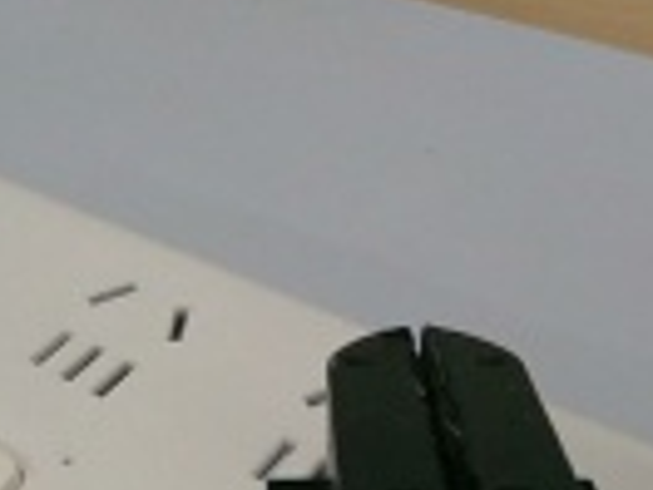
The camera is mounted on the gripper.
At which pixel can you see any strip, and how far away, in centimeters?
Answer: [22, 408], 15.0 centimeters
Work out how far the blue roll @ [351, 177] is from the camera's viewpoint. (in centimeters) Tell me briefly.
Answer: I can't see the blue roll here.
